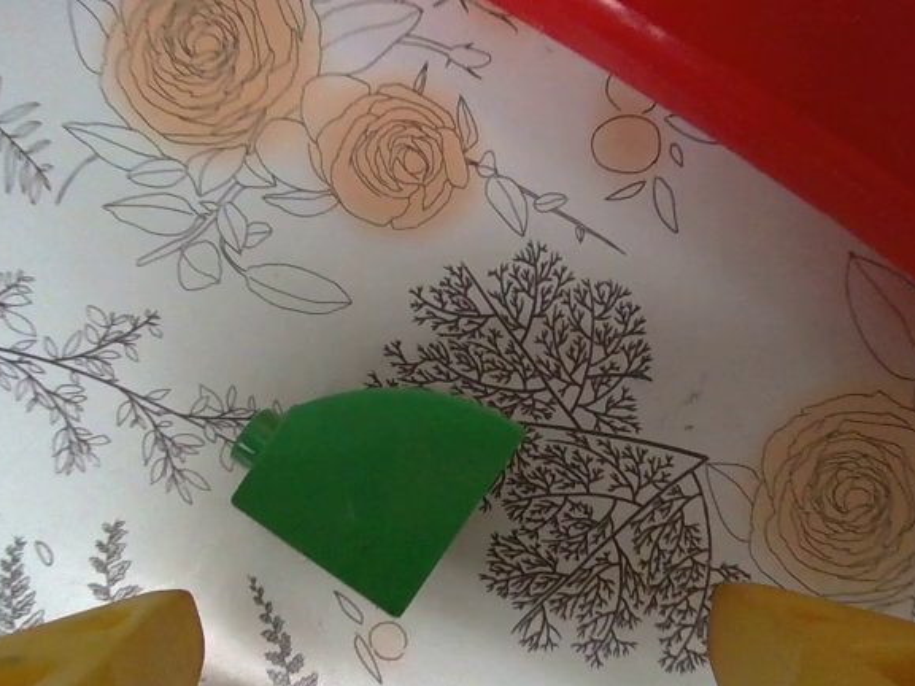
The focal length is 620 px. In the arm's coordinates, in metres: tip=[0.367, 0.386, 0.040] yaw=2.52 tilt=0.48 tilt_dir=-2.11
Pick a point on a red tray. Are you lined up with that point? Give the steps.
Red tray: at (826, 91)
Where the gripper would land: (459, 576)
Error right in the picture ~ 0.048 m
Error up in the picture ~ 0.070 m
Picture right, in the arm's axes = (cos(yaw), sin(yaw)) = (cos(2.52), sin(2.52)) = (-0.813, 0.582)
Picture up, in the arm's axes = (-sin(yaw), cos(yaw)) = (-0.582, -0.813)
Move = error right * picture right + error up * picture up = 0.048 * (-0.813, 0.582) + 0.070 * (-0.582, -0.813) = (-0.080, -0.029) m
Target = tip + move = (0.367, 0.386) + (-0.080, -0.029) = (0.287, 0.357) m
Distance to move = sqrt((-0.080)**2 + (-0.029)**2) = 0.085 m
Lined up (within 0.02 m)? 0.085 >= 0.02, so no
